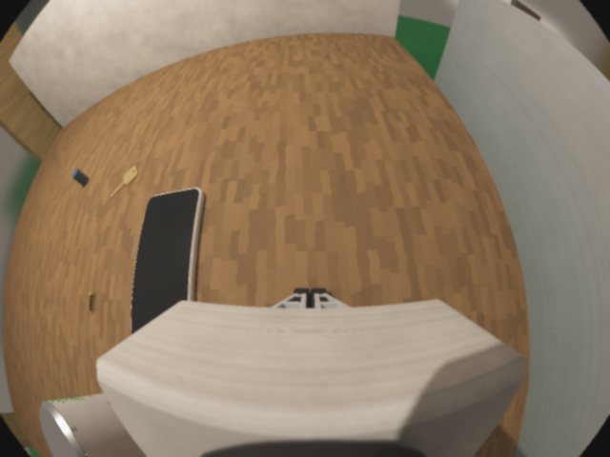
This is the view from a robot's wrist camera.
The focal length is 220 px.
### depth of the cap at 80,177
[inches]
8.8 inches

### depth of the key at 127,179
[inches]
8.8 inches

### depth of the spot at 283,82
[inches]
10.6 inches

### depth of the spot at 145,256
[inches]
6.8 inches

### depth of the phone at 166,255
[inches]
6.8 inches

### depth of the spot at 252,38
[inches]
14.6 inches

